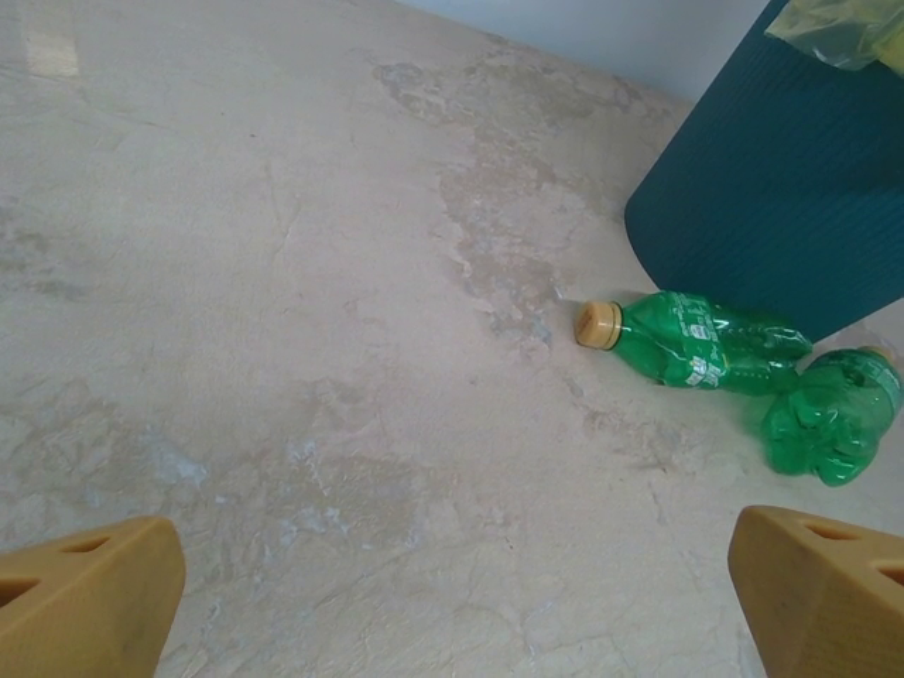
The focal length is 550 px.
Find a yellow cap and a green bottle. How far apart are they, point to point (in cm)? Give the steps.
Yellow cap: at (598, 324), depth ≈ 34.8 cm
Green bottle: at (682, 339), depth ≈ 35.2 cm
Offset across the image ≈ 5.7 cm
Depth offset = 35.2 - 34.8 = 0.4 cm
Straight-line distance = √(offset across the image² + depth offset²) = √(5.7² + 0.4²) = 5.7 cm
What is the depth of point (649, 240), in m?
0.44
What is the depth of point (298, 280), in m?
0.31
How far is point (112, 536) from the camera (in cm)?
8.5
